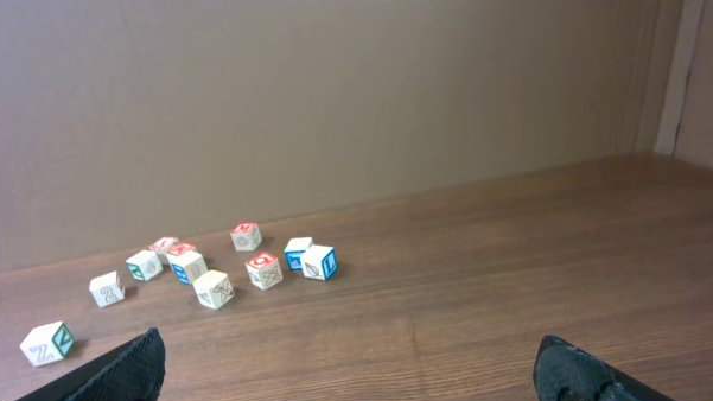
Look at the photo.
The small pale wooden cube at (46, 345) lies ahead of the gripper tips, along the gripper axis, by 23 cm.
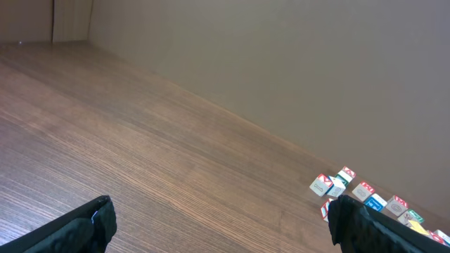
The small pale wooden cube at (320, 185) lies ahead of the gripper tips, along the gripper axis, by 29 cm.
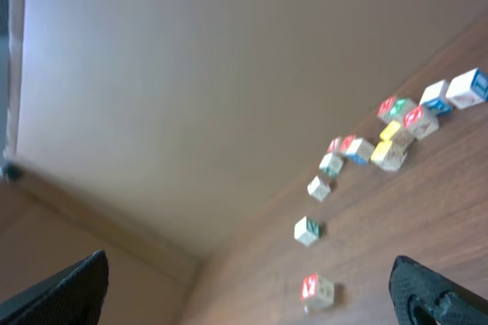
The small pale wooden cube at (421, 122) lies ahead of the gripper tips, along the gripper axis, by 30 cm.
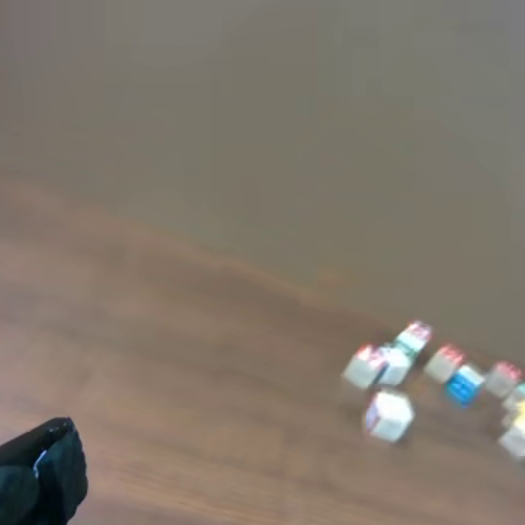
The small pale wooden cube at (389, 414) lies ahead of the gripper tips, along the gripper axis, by 27 cm.
